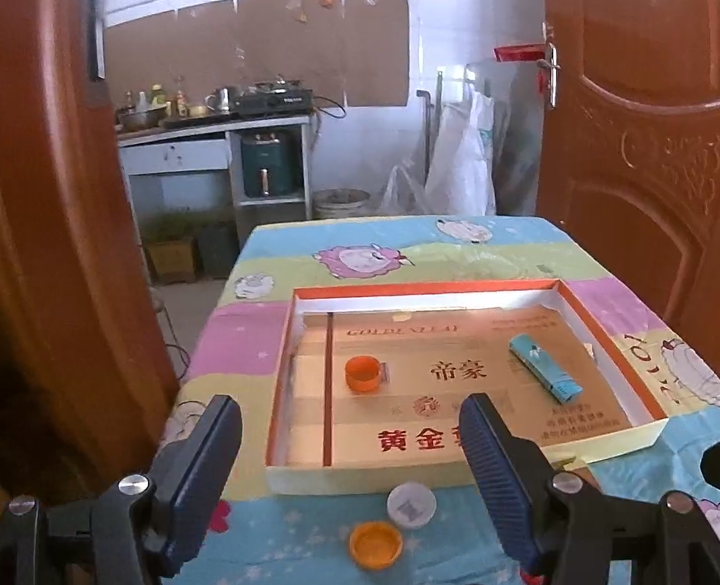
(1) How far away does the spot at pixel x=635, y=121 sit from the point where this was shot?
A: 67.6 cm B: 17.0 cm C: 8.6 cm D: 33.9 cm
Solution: A
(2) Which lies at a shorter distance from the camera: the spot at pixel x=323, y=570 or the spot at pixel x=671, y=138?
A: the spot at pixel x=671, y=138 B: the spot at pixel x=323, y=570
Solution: B
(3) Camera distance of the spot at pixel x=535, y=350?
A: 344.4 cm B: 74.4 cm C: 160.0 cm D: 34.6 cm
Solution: D
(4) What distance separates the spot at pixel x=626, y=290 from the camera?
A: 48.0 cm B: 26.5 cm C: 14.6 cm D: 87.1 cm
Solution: A
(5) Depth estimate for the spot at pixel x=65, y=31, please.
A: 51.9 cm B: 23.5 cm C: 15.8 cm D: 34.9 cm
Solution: C
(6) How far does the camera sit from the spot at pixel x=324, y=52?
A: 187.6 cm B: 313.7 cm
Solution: A
